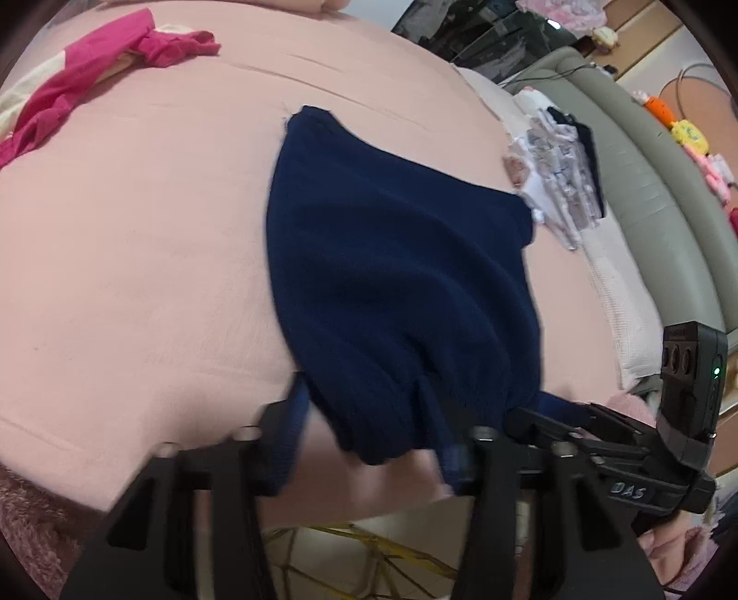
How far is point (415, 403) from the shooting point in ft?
0.380

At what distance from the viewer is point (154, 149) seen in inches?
4.78

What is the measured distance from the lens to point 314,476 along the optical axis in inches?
4.00

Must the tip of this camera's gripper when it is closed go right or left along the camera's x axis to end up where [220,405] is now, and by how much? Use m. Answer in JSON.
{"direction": "left", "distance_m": 0.056}

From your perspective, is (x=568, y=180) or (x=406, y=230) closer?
(x=406, y=230)

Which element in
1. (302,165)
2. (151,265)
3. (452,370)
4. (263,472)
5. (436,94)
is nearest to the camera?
(263,472)

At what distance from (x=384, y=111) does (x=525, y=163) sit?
0.805ft

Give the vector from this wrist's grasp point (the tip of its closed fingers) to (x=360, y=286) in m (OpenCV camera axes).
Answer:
(-0.001, -0.044, 0.001)

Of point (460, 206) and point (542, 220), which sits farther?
point (542, 220)

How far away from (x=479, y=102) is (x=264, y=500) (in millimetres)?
1047

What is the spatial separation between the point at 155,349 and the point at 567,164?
0.495 m

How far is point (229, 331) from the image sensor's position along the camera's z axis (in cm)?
11.0

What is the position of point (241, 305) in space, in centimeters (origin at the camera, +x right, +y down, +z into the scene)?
(-5.4, 0.0, 11.7)

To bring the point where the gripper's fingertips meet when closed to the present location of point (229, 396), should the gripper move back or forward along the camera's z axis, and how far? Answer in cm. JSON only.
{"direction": "back", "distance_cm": 3.1}

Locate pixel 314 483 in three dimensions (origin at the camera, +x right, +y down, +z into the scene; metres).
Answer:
(-0.020, 0.074, 0.100)

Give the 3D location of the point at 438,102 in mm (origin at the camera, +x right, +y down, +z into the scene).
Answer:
(142, -382, 419)

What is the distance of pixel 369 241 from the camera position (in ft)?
0.484

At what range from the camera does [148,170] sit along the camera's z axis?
115mm

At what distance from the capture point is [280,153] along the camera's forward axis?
0.161m

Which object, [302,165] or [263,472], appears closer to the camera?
[263,472]

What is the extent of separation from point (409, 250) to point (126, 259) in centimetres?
14.8

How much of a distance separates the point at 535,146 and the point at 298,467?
1.671 ft

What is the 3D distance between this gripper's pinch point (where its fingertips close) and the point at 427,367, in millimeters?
31

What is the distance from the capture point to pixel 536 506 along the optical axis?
2.17 inches

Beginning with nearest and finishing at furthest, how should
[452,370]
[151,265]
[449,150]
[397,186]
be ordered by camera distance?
1. [151,265]
2. [452,370]
3. [397,186]
4. [449,150]

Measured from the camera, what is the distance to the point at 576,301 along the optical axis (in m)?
0.329

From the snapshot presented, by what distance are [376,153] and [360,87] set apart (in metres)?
0.192
